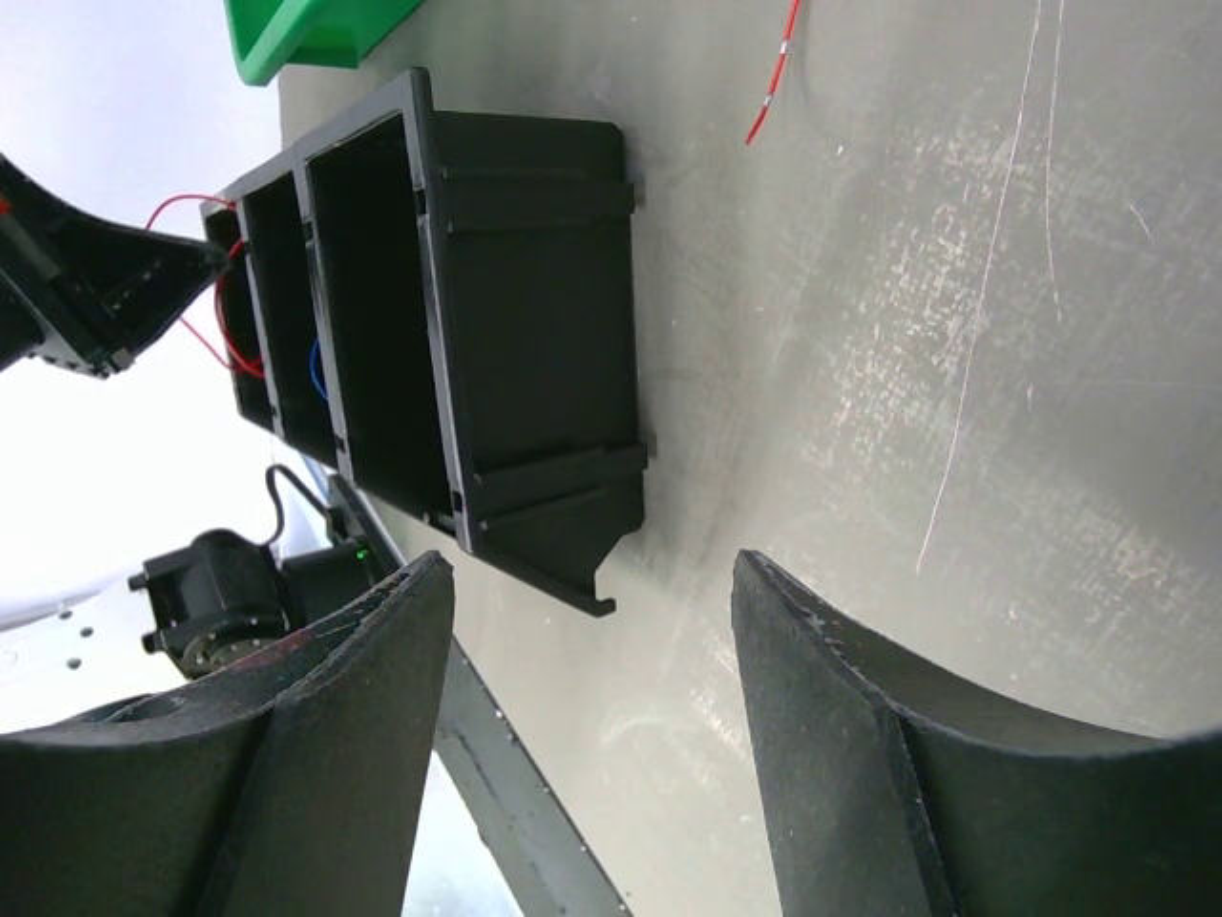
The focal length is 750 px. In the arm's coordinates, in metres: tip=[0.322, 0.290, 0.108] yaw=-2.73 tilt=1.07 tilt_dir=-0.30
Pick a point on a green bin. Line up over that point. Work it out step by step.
Green bin: pixel (325, 33)
Going straight down, the gripper lands at: (870, 488)
Offset right in the picture ≈ -0.295 m
Offset up in the picture ≈ 0.166 m
Picture right, in the arm's axes = (cos(yaw), sin(yaw)) = (cos(-2.73), sin(-2.73)) = (-0.916, -0.400)
Picture up, in the arm's axes = (-sin(yaw), cos(yaw)) = (0.400, -0.916)
Move = offset right × picture right + offset up × picture up = -0.295 × (-0.916, -0.400) + 0.166 × (0.400, -0.916) = (0.337, -0.034) m
Goal = tip + move = (0.322, 0.290) + (0.337, -0.034) = (0.659, 0.256) m
Length of the move = √(0.337² + (-0.034)²) = 0.339 m
Already lined up (within 0.02 m)? 0.339 ≥ 0.02, so no
